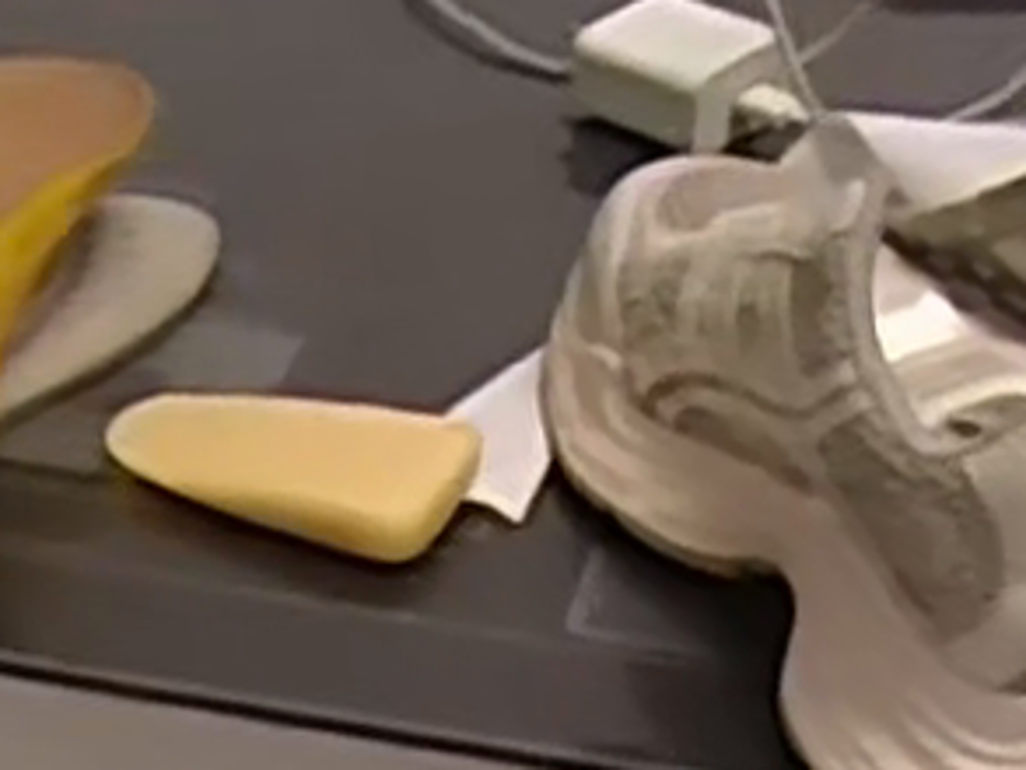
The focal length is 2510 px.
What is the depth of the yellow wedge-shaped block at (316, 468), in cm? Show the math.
Edge pixels: (103, 440), (464, 500)
Physical size ≈ 8.8 cm
Apparent size = sqrt((464 - 103)^2 + (500 - 440)^2) = 366 px
Distance = focal length * physical size / apparent size = 2510 * 8.8 / 366 = 60.3 cm
